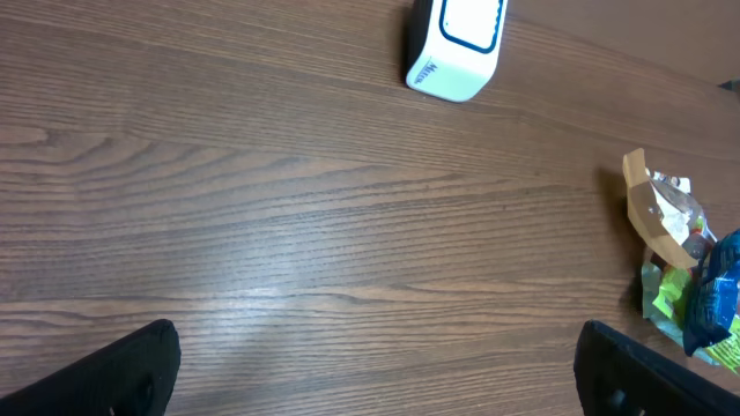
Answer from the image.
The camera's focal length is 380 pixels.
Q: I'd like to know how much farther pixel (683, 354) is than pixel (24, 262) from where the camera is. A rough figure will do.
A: 258 mm
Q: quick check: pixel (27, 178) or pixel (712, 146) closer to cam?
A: pixel (27, 178)
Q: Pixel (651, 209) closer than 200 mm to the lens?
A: no
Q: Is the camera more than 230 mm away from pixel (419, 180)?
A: yes
